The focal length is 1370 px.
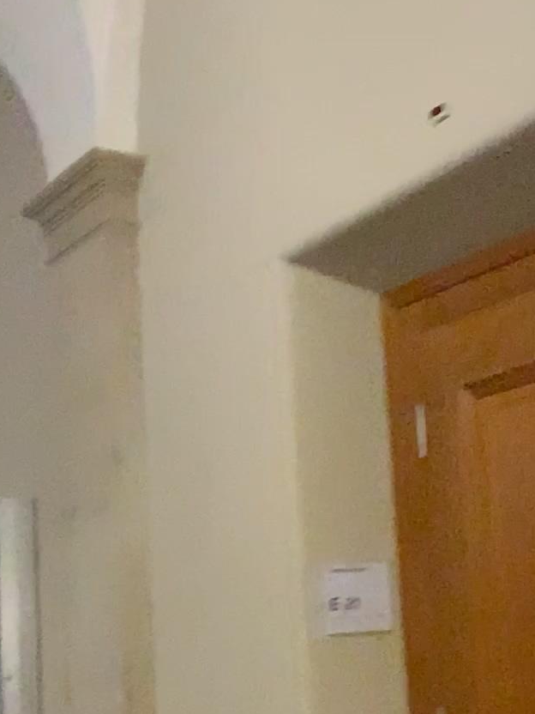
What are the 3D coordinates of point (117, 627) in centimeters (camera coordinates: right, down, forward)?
(-53, 96, 482)

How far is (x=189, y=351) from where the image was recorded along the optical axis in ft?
15.1

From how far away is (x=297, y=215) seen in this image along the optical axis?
407cm

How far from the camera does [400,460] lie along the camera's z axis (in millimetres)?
4046

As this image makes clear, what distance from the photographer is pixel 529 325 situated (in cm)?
364

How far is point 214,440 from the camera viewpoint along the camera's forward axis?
4.41 meters

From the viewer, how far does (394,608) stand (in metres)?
3.98

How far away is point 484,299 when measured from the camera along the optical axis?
3819 mm

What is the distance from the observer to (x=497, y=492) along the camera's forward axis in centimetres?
368

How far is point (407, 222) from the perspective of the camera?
149 inches
